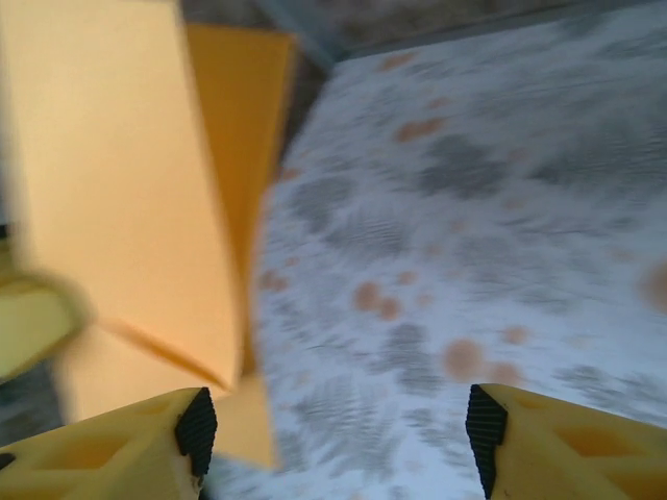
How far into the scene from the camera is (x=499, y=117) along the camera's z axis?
1.516 ft

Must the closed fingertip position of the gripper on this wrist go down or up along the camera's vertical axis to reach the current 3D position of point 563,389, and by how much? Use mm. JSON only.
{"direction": "down", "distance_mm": 71}

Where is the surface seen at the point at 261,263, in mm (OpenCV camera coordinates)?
(-127, 22, 686)

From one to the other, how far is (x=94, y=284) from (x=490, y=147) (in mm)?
422

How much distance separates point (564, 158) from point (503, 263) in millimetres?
116

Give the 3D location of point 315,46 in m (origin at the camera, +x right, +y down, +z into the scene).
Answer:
(-0.042, -0.404, 0.803)

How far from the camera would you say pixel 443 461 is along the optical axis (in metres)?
0.346

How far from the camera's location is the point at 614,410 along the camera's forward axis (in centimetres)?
28.1

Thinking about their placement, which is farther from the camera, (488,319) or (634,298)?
(488,319)

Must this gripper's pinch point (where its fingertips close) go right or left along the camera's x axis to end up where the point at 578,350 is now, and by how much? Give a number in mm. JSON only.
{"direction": "right", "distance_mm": 186}

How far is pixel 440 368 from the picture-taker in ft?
1.263

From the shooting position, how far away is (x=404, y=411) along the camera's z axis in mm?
391

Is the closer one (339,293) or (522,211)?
(522,211)

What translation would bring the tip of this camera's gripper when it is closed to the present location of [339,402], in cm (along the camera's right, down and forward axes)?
(0.2, 13.4, 35.6)

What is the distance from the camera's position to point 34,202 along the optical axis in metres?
0.139

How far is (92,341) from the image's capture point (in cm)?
16.2

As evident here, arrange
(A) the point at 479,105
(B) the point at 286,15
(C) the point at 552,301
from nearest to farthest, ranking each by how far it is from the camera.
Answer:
(C) the point at 552,301, (A) the point at 479,105, (B) the point at 286,15

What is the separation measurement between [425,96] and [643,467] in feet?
1.879

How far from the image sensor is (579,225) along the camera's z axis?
35.1cm

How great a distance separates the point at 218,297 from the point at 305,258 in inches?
18.88

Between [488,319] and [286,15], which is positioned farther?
[286,15]

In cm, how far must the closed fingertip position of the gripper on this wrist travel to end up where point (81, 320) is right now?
11.6

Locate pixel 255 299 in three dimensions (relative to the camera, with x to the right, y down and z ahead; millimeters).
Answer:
(-129, 79, 650)

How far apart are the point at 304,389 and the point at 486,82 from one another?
0.438 meters

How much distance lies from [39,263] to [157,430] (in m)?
0.120

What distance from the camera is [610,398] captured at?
286mm

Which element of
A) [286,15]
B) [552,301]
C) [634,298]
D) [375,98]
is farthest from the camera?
[286,15]
